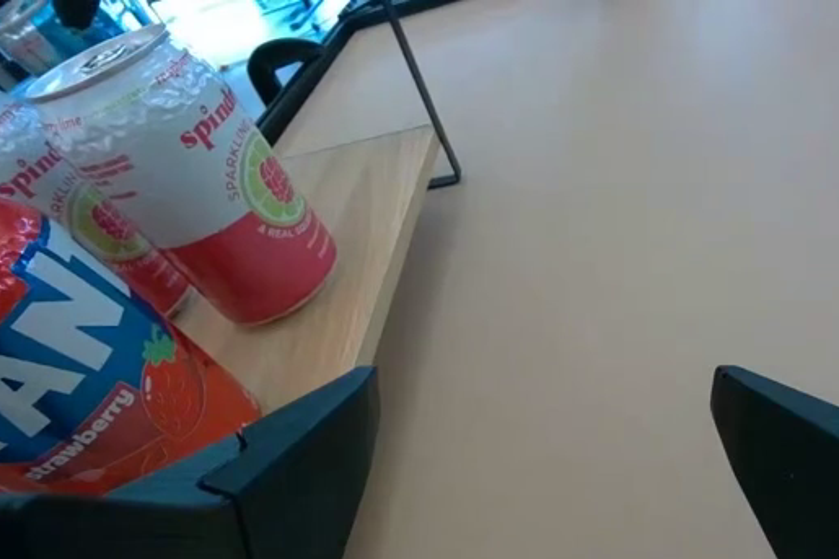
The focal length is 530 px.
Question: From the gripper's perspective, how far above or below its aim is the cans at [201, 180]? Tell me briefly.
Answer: Target offset 30 mm up.

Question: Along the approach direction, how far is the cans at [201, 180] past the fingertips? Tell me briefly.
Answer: Roughly 110 mm ahead of the tips.

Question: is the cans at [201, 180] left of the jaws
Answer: Yes

